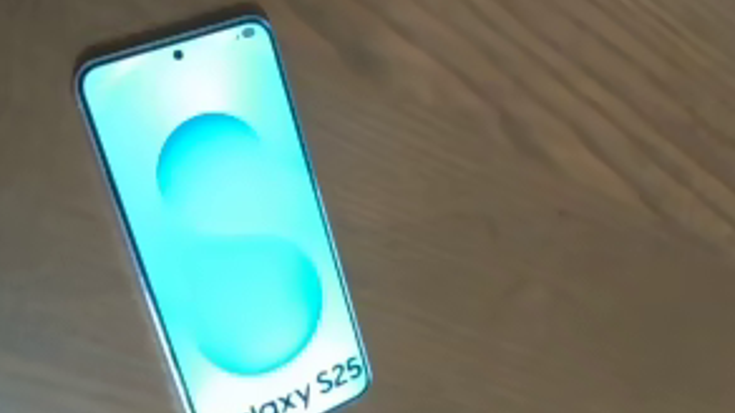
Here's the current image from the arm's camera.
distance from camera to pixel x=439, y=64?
327 mm

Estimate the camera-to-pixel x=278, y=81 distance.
282 mm

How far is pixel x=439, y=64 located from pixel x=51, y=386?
186 mm

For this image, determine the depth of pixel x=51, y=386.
257 mm

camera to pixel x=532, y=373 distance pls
366 mm

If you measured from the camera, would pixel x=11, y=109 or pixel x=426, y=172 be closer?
pixel x=11, y=109

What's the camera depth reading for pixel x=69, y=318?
258 mm

